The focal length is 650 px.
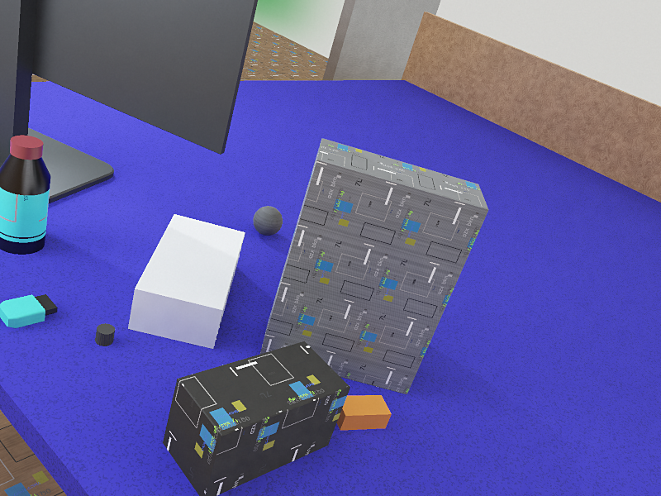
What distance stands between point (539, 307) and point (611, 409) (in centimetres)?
20.4

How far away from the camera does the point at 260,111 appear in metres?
1.341

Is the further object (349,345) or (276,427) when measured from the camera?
(349,345)

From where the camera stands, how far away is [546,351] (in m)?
0.827

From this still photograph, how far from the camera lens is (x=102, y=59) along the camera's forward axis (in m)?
0.754

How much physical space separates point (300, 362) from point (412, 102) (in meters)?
1.341

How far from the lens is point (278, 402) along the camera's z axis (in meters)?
0.504

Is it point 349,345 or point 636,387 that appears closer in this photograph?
point 349,345

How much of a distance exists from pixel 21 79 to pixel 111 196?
175 millimetres

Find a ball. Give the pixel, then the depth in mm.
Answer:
(268, 221), 858 mm

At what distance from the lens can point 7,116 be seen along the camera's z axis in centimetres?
80.0

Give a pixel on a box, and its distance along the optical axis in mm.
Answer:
[187, 282], 647 mm

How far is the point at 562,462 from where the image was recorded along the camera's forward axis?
0.648 metres

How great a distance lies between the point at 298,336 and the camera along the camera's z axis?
644mm

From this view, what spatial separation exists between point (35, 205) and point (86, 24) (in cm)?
22.5

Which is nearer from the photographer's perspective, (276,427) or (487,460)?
(276,427)

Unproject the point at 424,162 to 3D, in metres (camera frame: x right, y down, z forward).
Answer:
(0.195, -0.178, 1.353)

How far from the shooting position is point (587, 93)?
1.668m

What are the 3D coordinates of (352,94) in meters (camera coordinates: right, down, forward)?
(0.056, -0.392, 1.669)

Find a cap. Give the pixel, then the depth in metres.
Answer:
(105, 335), 0.601 metres
